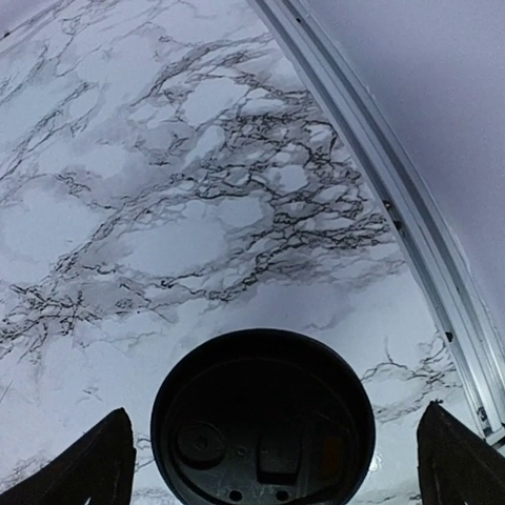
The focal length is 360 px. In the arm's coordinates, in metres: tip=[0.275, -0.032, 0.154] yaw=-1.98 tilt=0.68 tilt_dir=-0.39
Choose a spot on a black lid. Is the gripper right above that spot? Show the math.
Black lid: pixel (263, 420)
Where the gripper would land: (277, 415)
Error right in the picture ≈ -0.005 m
Error up in the picture ≈ -0.002 m
Picture right, in the arm's axes = (cos(yaw), sin(yaw)) = (cos(-1.98), sin(-1.98)) = (-0.398, -0.917)
Picture up, in the arm's axes = (-sin(yaw), cos(yaw)) = (0.917, -0.398)
Move = error right × picture right + error up × picture up = -0.005 × (-0.398, -0.917) + (-0.002) × (0.917, -0.398) = (0.000, 0.005) m
Goal = tip + move = (0.275, -0.032) + (0.000, 0.005) = (0.275, -0.027) m
Length of the move = √(0.000² + 0.005²) = 0.005 m
Lined up (within 0.02 m)? 0.005 < 0.02, so yes
